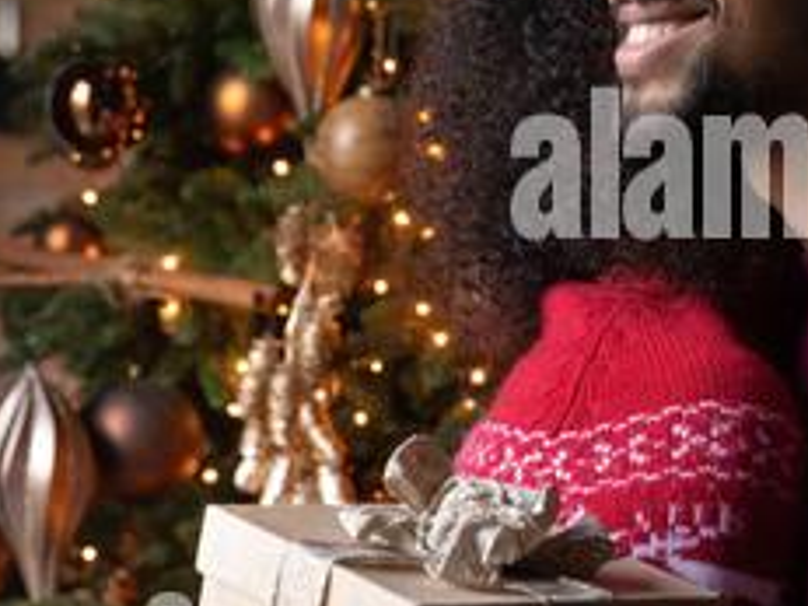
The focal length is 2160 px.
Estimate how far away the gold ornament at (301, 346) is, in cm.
202.3
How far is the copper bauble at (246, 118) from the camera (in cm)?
222.5
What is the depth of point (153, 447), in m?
2.164
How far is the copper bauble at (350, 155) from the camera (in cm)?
202.3
